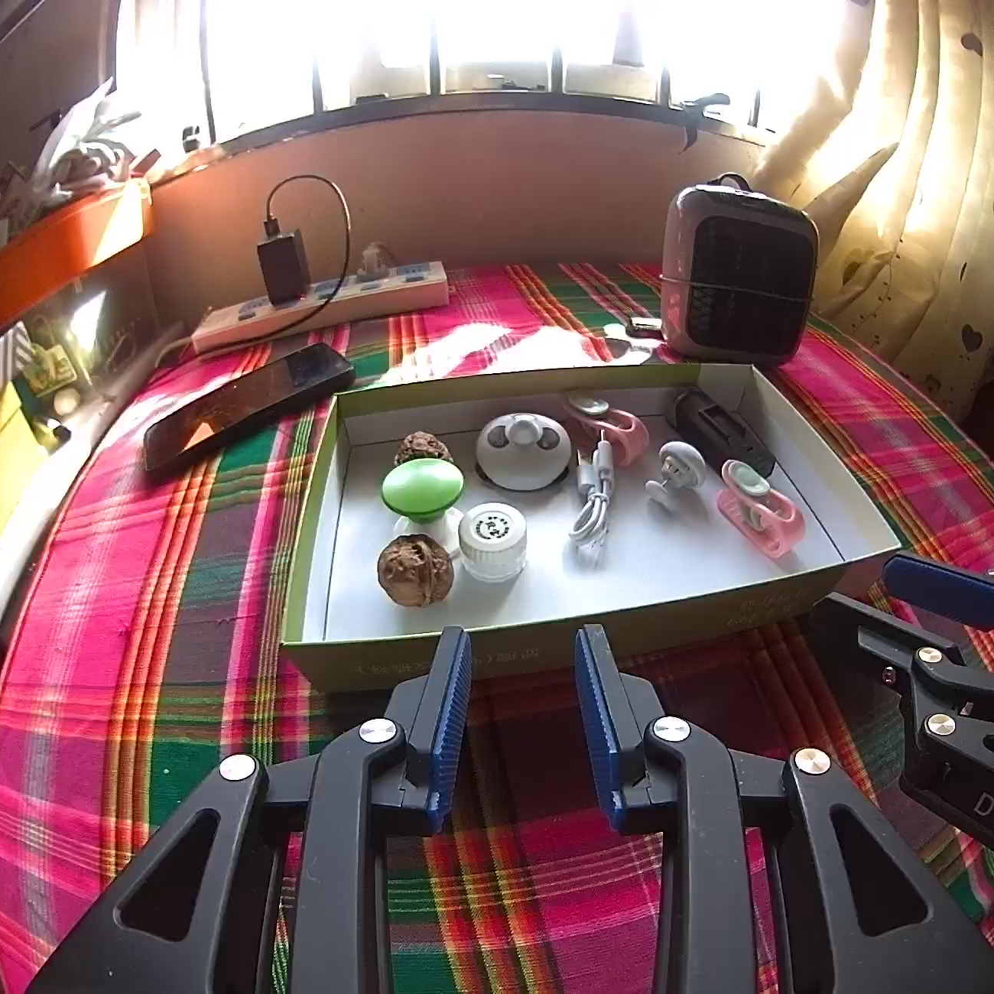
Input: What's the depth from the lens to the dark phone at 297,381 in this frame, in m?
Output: 0.29 metres
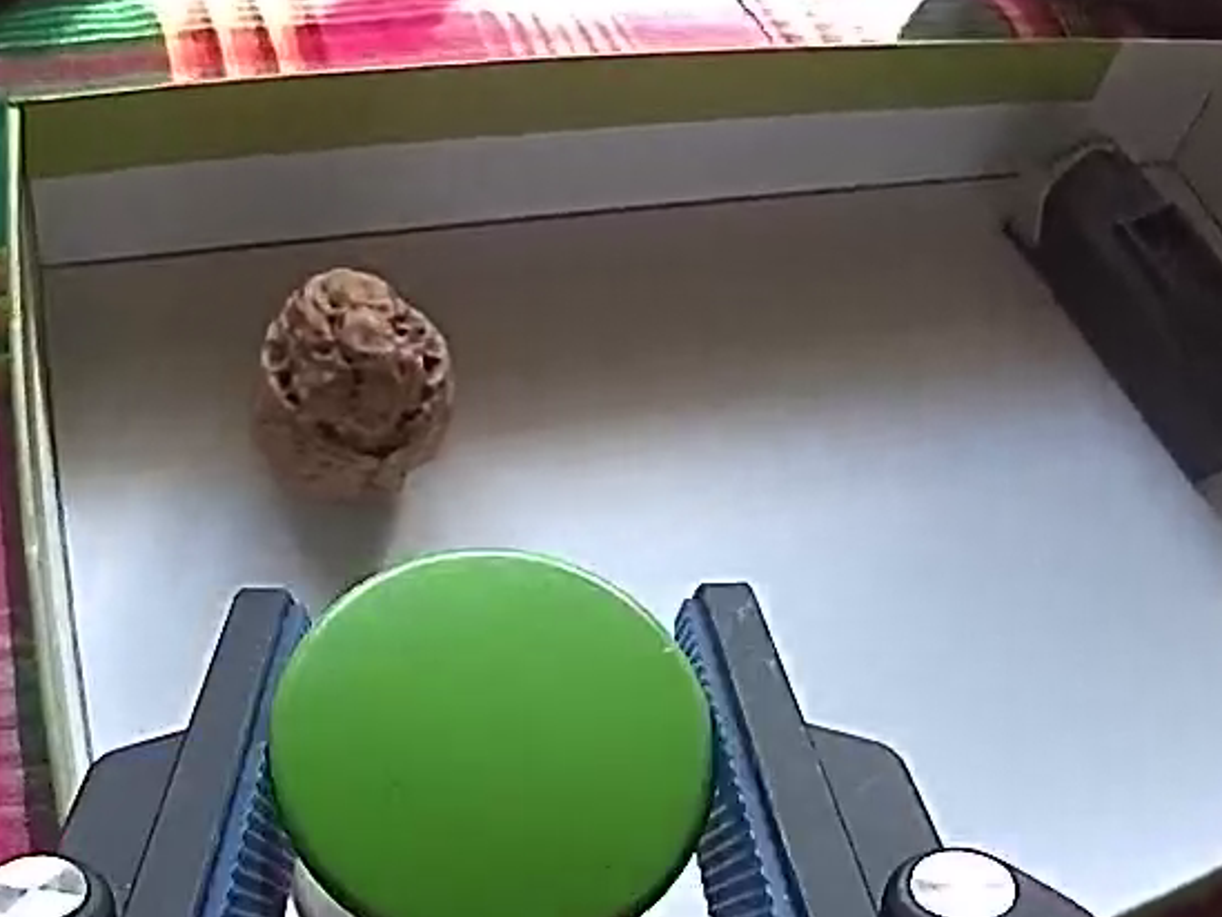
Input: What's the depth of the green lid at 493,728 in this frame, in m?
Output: 0.10 metres
